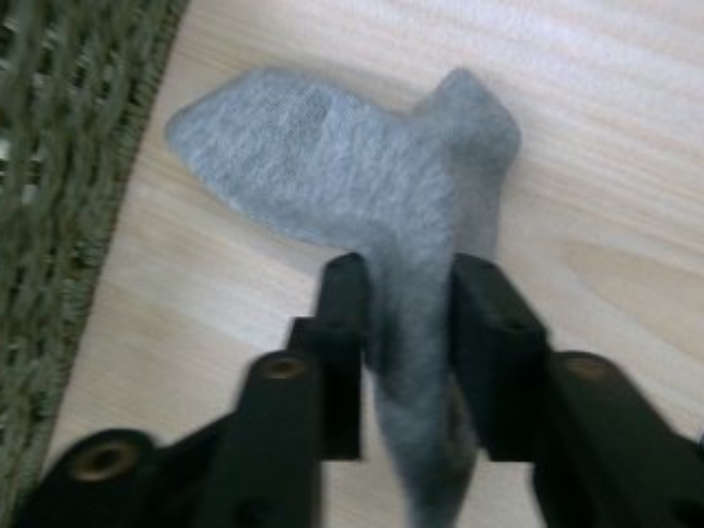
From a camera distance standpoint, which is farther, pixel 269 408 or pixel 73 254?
pixel 73 254

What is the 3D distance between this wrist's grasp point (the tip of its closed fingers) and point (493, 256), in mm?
41

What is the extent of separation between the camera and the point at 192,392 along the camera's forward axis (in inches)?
6.34

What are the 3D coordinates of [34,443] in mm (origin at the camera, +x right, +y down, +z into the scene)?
(-107, 61, 162)

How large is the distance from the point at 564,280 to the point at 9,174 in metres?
0.145

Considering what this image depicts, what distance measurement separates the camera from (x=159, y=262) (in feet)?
0.515

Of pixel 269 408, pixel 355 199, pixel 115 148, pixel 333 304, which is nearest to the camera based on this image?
pixel 269 408

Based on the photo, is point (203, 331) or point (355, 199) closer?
point (355, 199)

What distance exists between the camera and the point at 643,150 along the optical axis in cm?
12.9

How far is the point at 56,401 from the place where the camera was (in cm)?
16.4

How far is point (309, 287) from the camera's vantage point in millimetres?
150

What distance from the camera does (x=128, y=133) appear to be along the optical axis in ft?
0.472

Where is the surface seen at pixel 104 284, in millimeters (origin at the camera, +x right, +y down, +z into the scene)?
(-83, 7, 161)

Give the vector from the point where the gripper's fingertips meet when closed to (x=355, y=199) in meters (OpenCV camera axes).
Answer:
(-0.011, -0.025, 0.007)

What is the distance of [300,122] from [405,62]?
0.040 m

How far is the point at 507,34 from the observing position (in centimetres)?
13.1

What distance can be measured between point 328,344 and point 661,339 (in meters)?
0.109

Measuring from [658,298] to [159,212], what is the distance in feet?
0.503

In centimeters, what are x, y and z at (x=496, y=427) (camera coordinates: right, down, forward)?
(2.4, 2.7, 7.8)

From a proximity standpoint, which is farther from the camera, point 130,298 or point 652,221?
point 130,298

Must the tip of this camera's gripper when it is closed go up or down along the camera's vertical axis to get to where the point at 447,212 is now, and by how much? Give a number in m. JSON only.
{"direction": "up", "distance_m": 0.019}

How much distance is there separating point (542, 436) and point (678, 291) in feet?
0.293

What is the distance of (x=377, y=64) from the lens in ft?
0.453

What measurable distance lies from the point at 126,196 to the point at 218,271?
0.127ft

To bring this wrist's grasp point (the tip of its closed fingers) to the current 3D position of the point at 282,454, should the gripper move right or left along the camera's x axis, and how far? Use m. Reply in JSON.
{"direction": "left", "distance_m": 0.020}

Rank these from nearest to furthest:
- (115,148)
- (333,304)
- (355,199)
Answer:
(333,304)
(355,199)
(115,148)

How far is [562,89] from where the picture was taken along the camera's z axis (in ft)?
0.429
